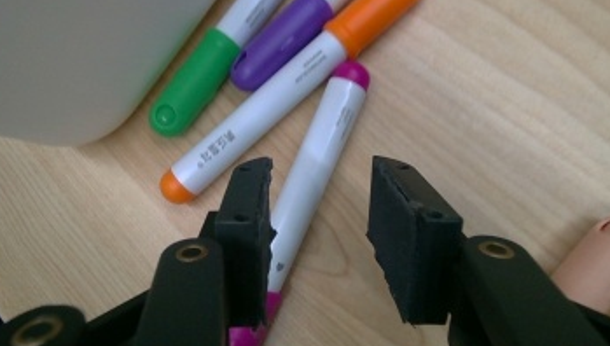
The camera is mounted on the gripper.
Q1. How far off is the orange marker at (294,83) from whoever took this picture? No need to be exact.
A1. 14 centimetres.

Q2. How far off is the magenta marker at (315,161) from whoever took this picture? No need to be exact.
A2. 14 centimetres.

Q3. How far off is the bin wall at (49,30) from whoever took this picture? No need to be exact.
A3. 10 centimetres.

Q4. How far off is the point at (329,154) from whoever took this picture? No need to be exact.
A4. 14 centimetres.

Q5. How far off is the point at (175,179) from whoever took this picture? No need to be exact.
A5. 14 centimetres.

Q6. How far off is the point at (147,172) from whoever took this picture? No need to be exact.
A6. 16 centimetres.

